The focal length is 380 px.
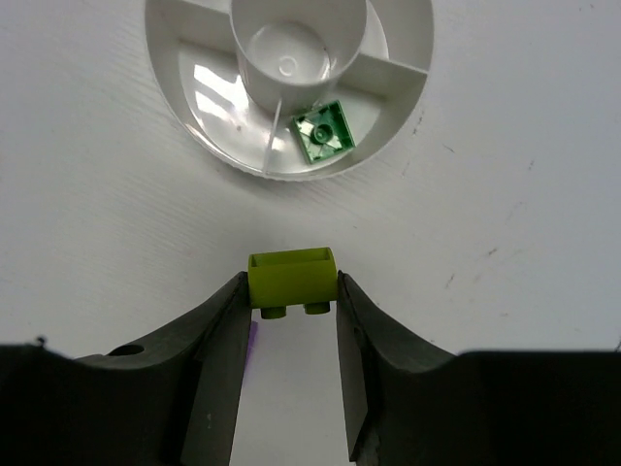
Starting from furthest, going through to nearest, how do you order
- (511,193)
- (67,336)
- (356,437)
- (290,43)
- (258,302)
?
(511,193) > (67,336) > (290,43) > (258,302) > (356,437)

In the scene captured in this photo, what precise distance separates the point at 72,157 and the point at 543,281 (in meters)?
0.400

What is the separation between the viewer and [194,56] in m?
0.254

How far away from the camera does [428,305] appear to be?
32.8 centimetres

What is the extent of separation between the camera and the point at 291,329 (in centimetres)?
31.6

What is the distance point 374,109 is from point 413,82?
5.9 centimetres

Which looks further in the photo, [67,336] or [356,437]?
[67,336]

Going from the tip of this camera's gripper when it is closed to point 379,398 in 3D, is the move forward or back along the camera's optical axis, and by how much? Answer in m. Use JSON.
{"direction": "back", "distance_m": 0.093}

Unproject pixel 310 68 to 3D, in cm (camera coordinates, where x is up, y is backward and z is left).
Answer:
(11.7, -26.0, 0.0)

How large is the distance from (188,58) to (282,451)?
32.6 centimetres

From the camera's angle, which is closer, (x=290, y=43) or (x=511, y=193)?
(x=290, y=43)

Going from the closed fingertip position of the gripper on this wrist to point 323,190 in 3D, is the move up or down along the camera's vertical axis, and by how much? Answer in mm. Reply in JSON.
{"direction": "up", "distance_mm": 54}

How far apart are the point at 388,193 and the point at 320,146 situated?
7.8 centimetres

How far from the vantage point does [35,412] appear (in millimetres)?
36

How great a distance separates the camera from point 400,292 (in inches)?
12.70

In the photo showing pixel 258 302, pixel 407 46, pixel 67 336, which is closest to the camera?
pixel 258 302

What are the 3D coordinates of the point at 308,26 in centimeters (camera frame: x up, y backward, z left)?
(14.0, -25.0, 0.2)

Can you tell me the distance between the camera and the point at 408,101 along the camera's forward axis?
21.9 cm

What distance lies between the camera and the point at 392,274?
0.319 metres

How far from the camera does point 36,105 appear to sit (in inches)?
10.41

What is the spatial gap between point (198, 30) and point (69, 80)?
113 mm

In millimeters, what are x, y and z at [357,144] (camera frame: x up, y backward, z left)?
(67, -270, -33)

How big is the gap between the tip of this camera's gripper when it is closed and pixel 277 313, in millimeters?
14

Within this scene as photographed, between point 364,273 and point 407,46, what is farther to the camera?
point 364,273

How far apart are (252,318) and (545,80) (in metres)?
0.308

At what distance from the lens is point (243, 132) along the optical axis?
26.5cm

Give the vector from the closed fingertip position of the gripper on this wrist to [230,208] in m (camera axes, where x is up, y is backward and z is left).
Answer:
(0.040, -0.144, 0.056)
